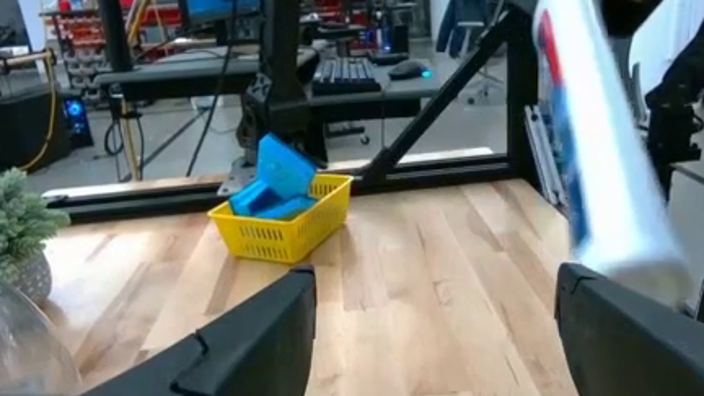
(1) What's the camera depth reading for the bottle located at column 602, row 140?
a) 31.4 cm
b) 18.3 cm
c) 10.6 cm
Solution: b)
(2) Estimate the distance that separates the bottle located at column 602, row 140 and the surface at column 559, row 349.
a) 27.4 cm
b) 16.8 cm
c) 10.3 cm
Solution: a)
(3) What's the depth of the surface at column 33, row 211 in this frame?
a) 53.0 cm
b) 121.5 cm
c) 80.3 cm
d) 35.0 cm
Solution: a)
